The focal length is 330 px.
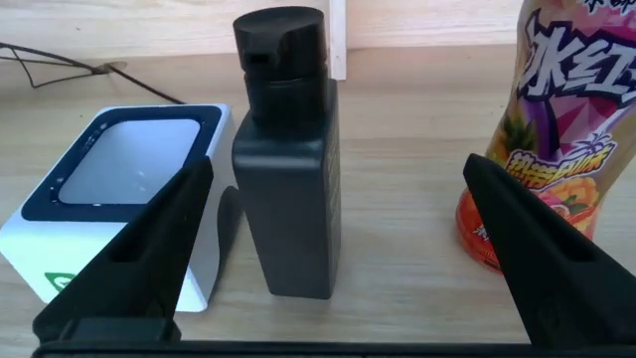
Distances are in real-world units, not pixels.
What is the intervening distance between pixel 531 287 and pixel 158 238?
9.7 cm

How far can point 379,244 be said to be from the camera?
212 mm

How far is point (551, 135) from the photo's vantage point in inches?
5.20

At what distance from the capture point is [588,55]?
4.32 inches

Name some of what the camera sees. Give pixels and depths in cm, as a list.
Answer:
- dark bottle (288,189): 12.3 cm

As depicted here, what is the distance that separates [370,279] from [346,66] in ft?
0.96

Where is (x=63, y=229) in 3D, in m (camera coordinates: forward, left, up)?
(0.153, 0.119, -0.023)

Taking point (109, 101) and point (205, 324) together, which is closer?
point (205, 324)

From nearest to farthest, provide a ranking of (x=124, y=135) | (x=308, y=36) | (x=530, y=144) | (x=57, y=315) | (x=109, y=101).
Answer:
(x=57, y=315) → (x=308, y=36) → (x=530, y=144) → (x=124, y=135) → (x=109, y=101)

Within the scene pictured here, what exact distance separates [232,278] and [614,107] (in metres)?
0.20

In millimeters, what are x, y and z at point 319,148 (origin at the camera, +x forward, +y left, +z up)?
(115, -1, 11)

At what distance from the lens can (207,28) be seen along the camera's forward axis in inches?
17.90

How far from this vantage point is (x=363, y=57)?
16.68 inches

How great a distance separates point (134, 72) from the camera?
0.45 meters

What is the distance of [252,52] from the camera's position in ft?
0.33

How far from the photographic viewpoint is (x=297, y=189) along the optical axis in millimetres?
122

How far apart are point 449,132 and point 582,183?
6.23 inches

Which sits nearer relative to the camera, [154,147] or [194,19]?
[154,147]
